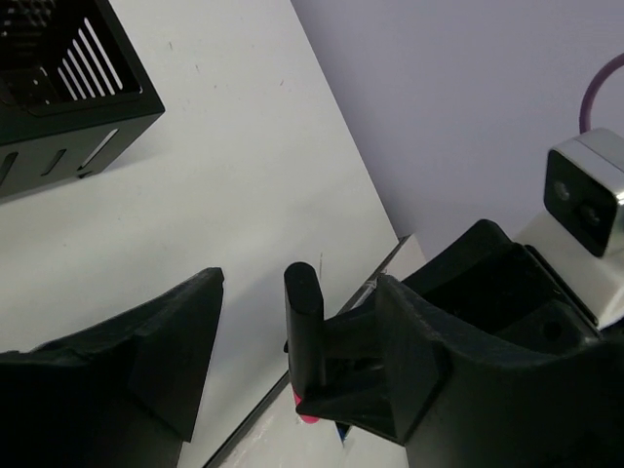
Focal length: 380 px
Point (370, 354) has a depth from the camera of 18 centimeters.
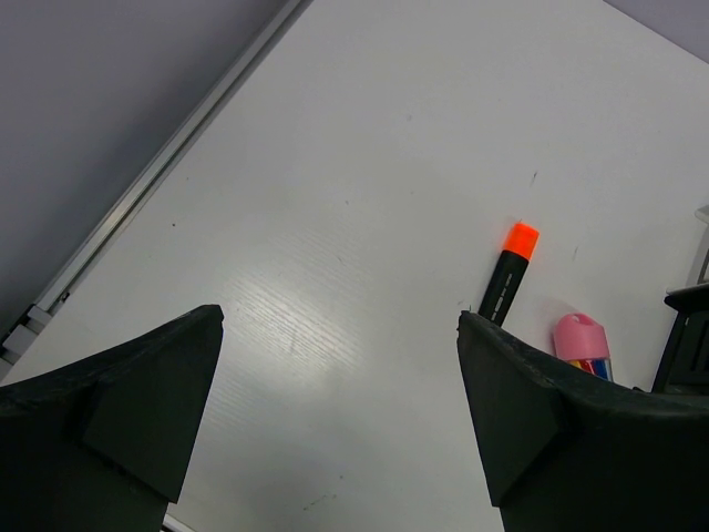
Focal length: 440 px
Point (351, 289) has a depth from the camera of 39 centimeters.
